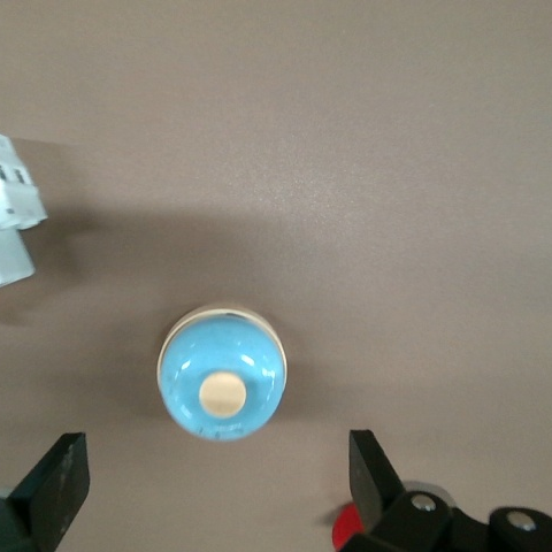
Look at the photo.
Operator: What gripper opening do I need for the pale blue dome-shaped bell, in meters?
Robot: around 0.059 meters
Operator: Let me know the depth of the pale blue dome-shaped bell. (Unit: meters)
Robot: around 0.193 meters
